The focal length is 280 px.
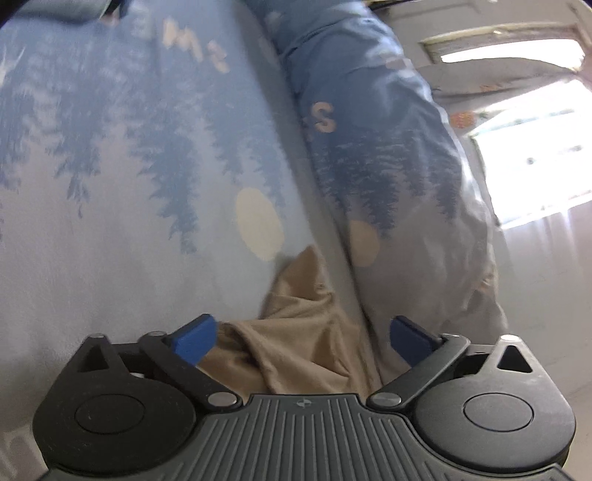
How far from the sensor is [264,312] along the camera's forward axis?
0.241m

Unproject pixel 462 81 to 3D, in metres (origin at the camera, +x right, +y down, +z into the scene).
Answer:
(0.602, -0.664, 0.788)

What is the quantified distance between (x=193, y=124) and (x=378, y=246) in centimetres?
33.8

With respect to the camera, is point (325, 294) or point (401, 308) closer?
point (325, 294)

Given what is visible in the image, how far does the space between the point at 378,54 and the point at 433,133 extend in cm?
19.0

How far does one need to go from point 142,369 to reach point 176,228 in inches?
4.67

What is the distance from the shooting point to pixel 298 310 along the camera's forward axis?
0.263 metres

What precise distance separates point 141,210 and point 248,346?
0.392ft

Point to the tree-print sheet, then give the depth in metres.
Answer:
(110, 221), 0.126 metres

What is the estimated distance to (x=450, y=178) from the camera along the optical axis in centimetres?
45.2

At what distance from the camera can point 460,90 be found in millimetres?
803

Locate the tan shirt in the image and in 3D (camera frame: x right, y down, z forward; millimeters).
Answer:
[296, 307], at (-11, 53, 261)

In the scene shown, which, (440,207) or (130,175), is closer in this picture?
(130,175)

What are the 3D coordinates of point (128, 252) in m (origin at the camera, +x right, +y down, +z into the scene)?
(-0.102, 0.000, 0.133)

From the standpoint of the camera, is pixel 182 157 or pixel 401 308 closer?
pixel 182 157

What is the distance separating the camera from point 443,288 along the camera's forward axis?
0.452 m

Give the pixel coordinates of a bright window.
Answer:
[536,166]

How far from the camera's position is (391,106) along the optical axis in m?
0.422

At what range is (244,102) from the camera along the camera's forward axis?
0.308 metres

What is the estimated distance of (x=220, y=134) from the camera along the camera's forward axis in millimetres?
249
